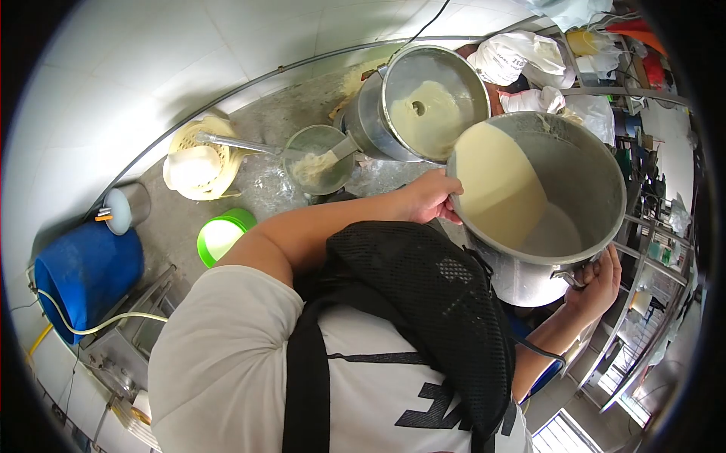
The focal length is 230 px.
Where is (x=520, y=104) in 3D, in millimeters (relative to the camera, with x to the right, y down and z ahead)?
(1087, -849, 1104)

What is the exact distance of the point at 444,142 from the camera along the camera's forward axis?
0.56m

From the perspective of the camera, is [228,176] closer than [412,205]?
No

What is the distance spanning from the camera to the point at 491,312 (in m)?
0.16

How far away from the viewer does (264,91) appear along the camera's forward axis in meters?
1.05

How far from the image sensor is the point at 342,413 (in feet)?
0.36

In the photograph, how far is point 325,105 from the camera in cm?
116.4

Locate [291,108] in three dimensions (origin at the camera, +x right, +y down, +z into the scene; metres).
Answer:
(-0.369, -0.682, 1.130)

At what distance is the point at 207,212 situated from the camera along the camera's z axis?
1185mm

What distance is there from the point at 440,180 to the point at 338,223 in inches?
7.26

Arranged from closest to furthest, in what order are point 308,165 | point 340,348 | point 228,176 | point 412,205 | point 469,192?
point 340,348, point 412,205, point 469,192, point 228,176, point 308,165

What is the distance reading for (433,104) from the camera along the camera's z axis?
566mm

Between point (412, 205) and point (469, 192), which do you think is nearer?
point (412, 205)

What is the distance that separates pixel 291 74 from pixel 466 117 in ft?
3.08

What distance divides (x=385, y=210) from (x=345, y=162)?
0.66m

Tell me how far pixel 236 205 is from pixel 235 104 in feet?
1.94

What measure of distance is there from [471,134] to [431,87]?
225mm

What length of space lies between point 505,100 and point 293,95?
138.3 centimetres

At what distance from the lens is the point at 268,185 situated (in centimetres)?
123.7

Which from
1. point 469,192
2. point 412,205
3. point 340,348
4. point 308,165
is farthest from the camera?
point 308,165

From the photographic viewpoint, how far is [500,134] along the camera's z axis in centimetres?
44.2

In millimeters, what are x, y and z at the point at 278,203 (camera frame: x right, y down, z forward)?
(-449, -155, 1253)

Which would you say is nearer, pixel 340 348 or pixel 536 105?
pixel 340 348
